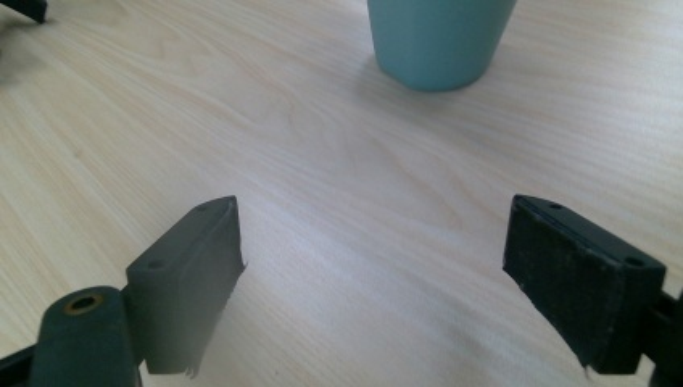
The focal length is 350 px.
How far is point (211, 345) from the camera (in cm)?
14.1
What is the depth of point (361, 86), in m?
0.216
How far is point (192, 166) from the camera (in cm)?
19.5
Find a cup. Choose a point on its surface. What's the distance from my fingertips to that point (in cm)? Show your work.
Where the fingertips would meet: at (368, 213), depth ~ 11.2 cm
Cup: at (435, 36), depth ~ 17.3 cm
Ahead = object depth - fingertip depth = 17.3 - 11.2 = 6.1 cm
Right of the fingertips ~ 3.8 cm
Down from the fingertips ~ -8.4 cm
Distance = sqrt(ahead**2 + right**2 + down**2) = sqrt(6.1**2 + 3.8**2 + (-8.4)**2) = 11.1 cm
